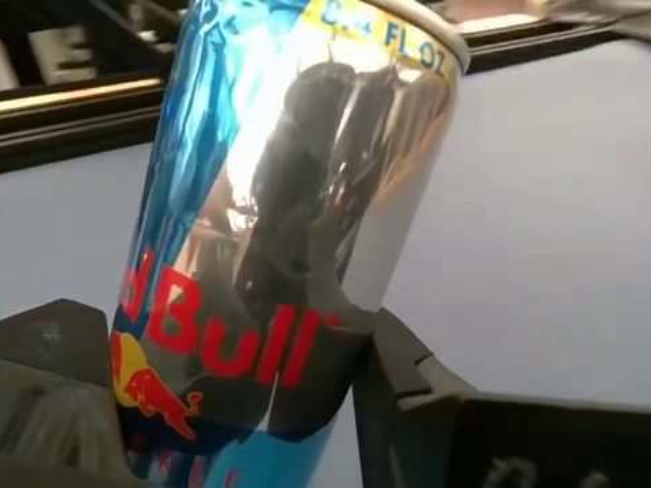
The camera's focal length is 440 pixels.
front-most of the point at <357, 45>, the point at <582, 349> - the point at <357, 45>
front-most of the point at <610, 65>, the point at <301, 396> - the point at <301, 396>
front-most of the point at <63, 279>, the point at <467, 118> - the point at <63, 279>
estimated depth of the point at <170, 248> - 3.0 inches
